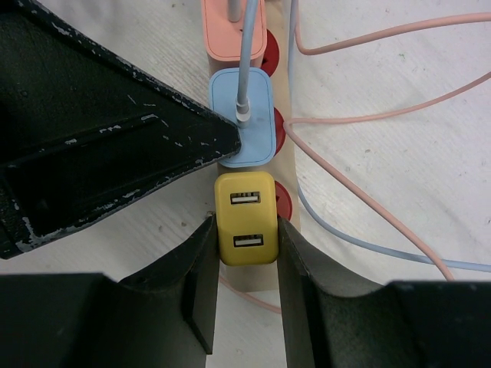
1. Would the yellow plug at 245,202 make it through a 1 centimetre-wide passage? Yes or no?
No.
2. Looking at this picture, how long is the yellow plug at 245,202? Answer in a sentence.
I'd put the yellow plug at 245,202 at 3.8 centimetres.
